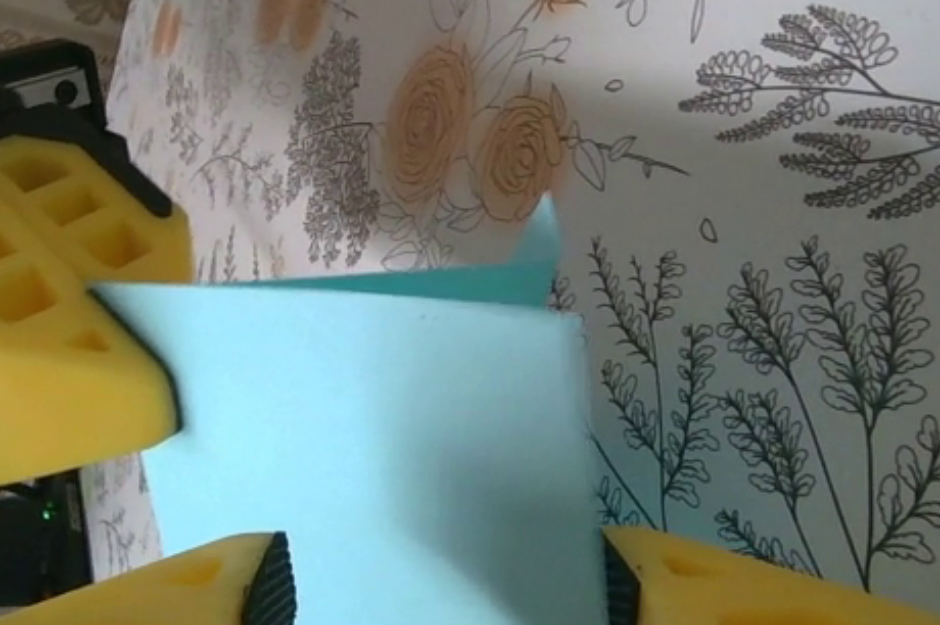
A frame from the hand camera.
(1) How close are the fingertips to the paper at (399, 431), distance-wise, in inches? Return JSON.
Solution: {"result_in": 0.6}
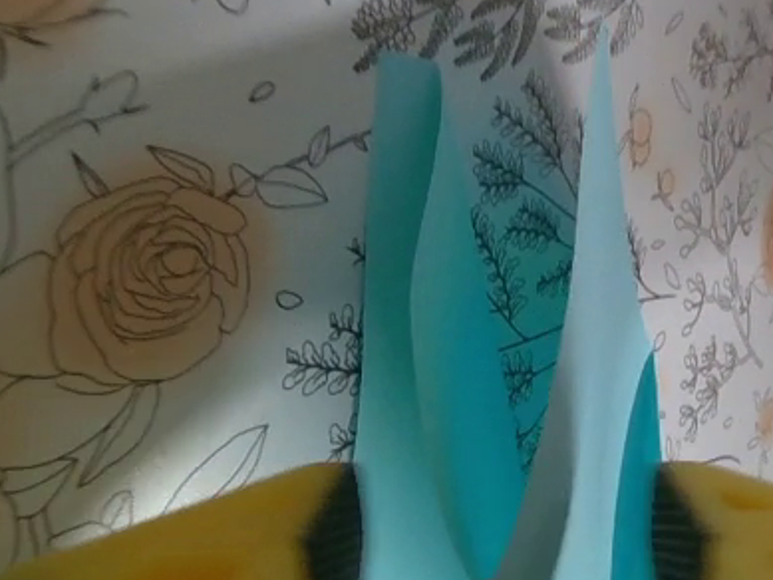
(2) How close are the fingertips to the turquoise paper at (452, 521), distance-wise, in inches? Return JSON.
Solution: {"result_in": 2.1}
